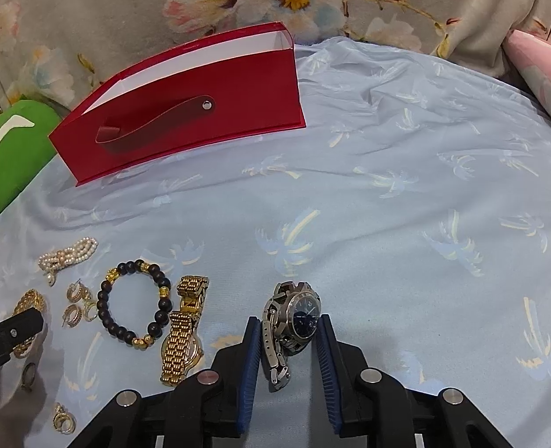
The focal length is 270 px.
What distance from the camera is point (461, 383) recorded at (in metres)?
0.087

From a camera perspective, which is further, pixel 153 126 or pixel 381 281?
pixel 153 126

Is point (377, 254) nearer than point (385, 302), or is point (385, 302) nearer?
point (385, 302)

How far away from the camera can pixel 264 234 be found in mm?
175

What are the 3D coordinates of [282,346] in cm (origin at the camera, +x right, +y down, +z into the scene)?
(0.3, 5.3, 11.0)

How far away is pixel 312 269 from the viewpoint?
149mm

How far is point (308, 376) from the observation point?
106 millimetres

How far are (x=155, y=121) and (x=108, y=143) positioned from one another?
0.060 metres

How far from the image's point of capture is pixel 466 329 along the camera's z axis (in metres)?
0.105

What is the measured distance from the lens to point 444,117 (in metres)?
0.286

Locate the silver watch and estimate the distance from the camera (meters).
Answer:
(292,319), 0.106 meters

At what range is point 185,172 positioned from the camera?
0.257 meters

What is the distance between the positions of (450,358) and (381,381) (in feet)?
0.204

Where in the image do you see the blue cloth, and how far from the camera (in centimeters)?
(420, 236), 15.3 centimeters

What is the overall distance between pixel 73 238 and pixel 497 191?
1.300ft

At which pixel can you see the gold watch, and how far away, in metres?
(183,331), 0.126 metres

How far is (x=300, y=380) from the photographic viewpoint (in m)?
0.105

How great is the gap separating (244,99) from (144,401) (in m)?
0.272

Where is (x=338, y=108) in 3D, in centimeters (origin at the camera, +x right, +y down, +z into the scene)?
(7.8, -14.8, 31.9)

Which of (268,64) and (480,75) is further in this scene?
(480,75)
